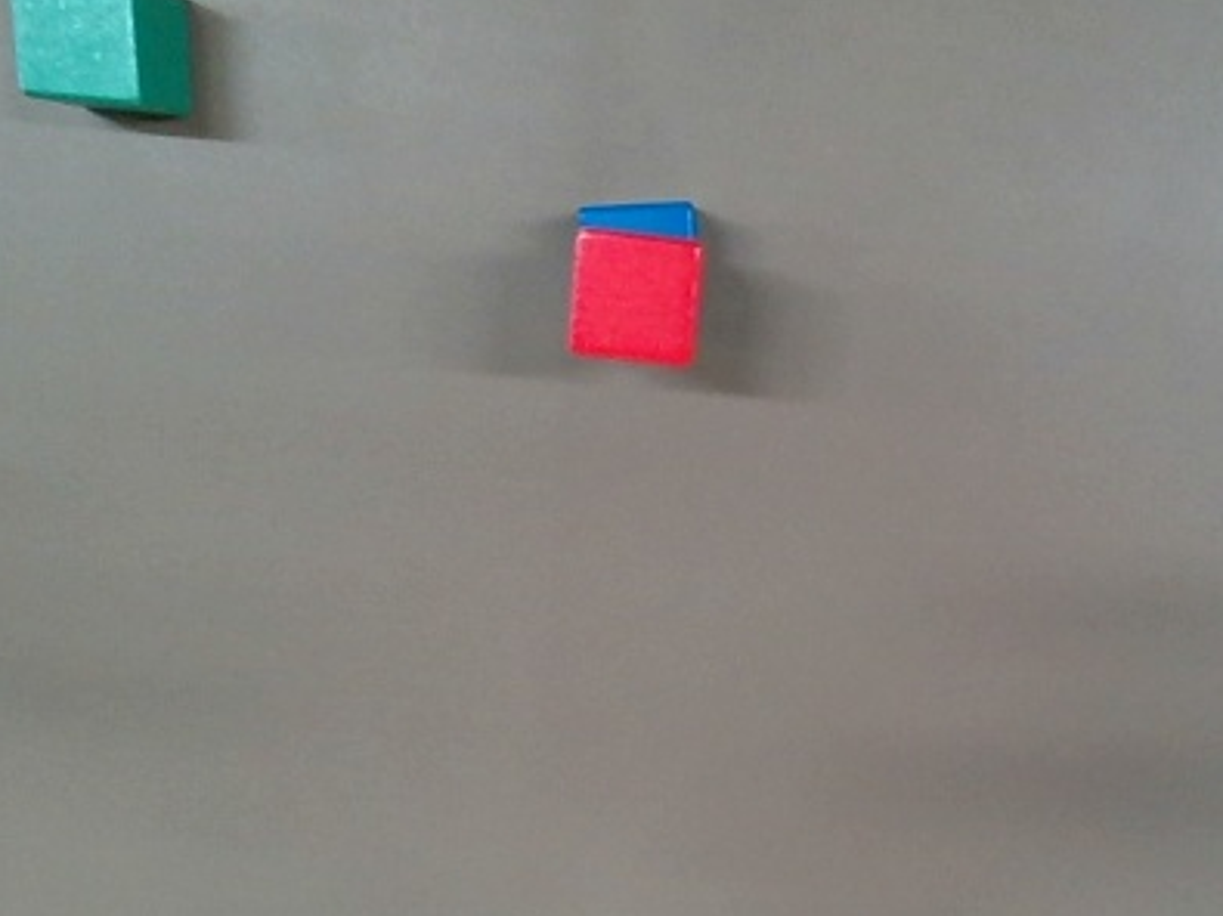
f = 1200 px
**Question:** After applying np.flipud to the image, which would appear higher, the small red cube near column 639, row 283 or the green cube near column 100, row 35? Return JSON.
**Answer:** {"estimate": "the small red cube"}

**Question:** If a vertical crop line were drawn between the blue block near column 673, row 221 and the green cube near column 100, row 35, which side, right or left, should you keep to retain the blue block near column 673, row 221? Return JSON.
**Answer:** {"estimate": "right"}

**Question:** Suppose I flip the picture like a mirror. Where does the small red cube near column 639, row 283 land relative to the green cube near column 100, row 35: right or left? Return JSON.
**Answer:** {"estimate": "left"}

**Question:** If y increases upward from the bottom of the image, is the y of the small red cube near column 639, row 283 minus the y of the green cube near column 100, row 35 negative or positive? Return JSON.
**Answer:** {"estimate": "negative"}

